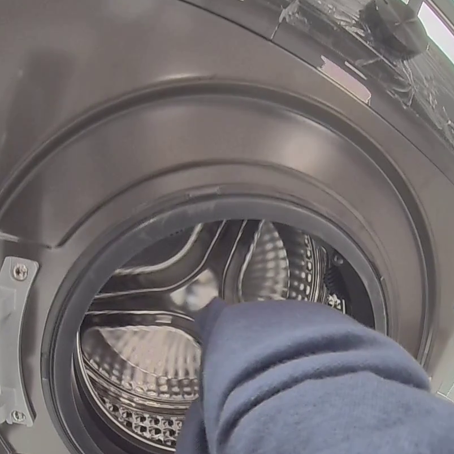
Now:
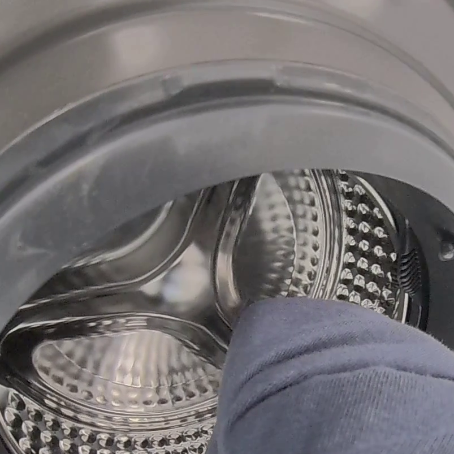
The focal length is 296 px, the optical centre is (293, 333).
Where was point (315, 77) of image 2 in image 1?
[237, 185]
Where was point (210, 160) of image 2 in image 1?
[197, 217]
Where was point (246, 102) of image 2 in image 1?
[210, 198]
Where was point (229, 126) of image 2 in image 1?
[204, 206]
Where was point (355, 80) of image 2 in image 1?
[255, 183]
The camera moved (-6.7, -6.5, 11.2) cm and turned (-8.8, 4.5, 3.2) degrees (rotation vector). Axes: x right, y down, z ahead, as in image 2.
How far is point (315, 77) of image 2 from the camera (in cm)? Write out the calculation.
In image 1: (237, 185)
Lens distortion: too large to triangulate
Depth by eye: about 6.1 cm
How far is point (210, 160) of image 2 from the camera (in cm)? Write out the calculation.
In image 1: (197, 217)
Lens distortion: too large to triangulate
Depth by eye: about 5.6 cm
